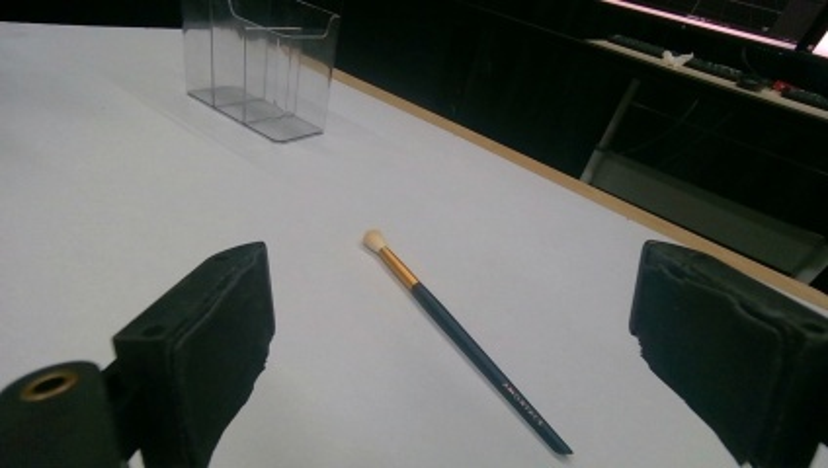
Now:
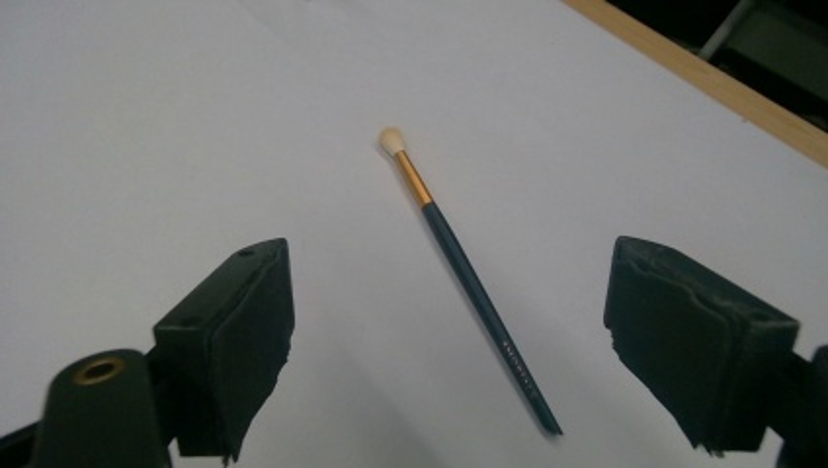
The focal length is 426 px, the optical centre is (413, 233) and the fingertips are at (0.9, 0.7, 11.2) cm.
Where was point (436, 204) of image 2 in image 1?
[423, 285]
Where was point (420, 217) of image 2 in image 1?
[409, 296]
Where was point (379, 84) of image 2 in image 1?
[353, 201]
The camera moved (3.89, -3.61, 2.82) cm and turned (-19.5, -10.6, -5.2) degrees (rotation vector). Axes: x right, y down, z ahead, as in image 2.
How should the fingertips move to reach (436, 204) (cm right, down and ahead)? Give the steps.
In image 1: (423, 285)
Lens distortion: small
Corrected for the turn = (423, 285) rotated by (19.5, 10.6, 5.2) degrees = (506, 142)
Disparity in x = 506 - 436 = 70 px
Pixels from centre = 506 - 413 = 93 px
Depth = (focal length * move right - pixels from centre * move ahead) / disparity = (426 * 3.89 - 93 * 2.82) / 70 = (1657.14 - 262.26) / 70 = 1394.88 / 70 = 19.9 cm
Right of the camera = (x - centre x) * depth / focal length = (436 - 413) * 19.9 / 426 = 1.1 cm
Down from the camera = (y - centre y) * depth / focal length = (204 - 233) * 19.9 / 426 = -1.4 cm
Offset = (right, down, depth) - fingertips = (1.1, -1.4, 19.9) - (0.9, 0.7, 11.2) = (0.2, -2.1, 8.7) cm
Would the fingertips close on that exact spot? no
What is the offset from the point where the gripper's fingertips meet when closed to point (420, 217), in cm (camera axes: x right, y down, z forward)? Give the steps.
In image 1: (409, 296)
Lens distortion: small
Corrected for the turn = (409, 296) rotated by (19.5, 10.6, 5.2) degrees = (490, 152)
Disparity in x = 490 - 420 = 70 px
Pixels from centre = 490 - 413 = 77 px
Depth = (focal length * move right - pixels from centre * move ahead) / disparity = (426 * 3.89 - 77 * 2.82) / 70 = (1657.14 - 217.14) / 70 = 1440 / 70 = 20.6 cm
Right of the camera = (x - centre x) * depth / focal length = (420 - 413) * 20.6 / 426 = 0.3 cm
Down from the camera = (y - centre y) * depth / focal length = (217 - 233) * 20.6 / 426 = -0.8 cm
Offset = (right, down, depth) - fingertips = (0.3, -0.8, 20.6) - (0.9, 0.7, 11.2) = (-0.6, -1.5, 9.4) cm
Would the fingertips close on that exact spot? no
